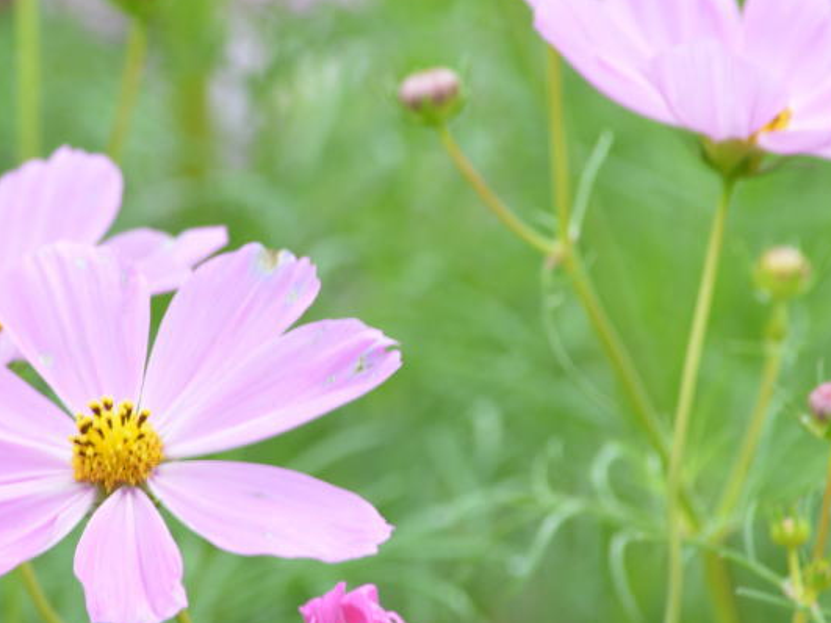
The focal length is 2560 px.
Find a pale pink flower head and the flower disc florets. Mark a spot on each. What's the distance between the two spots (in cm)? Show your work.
Pale pink flower head: at (118, 428), depth ~ 34.2 cm
Flower disc florets: at (115, 445), depth ~ 33.7 cm
Difference in the image plane ~ 0.2 cm
Depth difference = 34.2 - 33.7 = 0.5 cm
Distance = sqrt(difference in the image plane**2 + depth difference**2) = sqrt(0.2**2 + 0.5**2) = 0.5 cm
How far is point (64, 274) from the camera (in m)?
0.34
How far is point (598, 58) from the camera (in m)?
0.36
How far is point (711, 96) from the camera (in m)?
0.36
